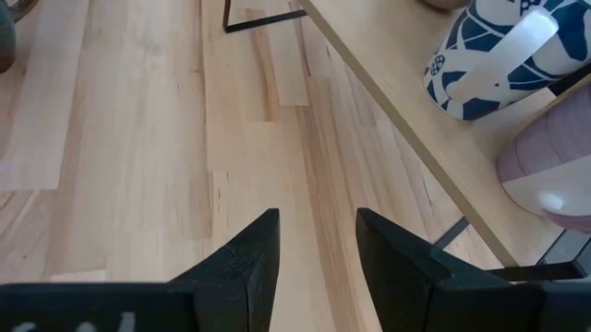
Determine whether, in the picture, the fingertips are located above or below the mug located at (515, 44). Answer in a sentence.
In the picture, the fingertips are below the mug located at (515, 44).
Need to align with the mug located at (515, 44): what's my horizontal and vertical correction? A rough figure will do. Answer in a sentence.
Translate 112 millimeters to the right and 62 millimeters up.
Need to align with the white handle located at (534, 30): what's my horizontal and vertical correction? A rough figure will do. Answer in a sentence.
Translate 118 millimeters to the right and 69 millimeters up.
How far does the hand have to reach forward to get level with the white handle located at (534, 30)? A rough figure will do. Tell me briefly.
Roughly 79 millimeters ahead of the tips.
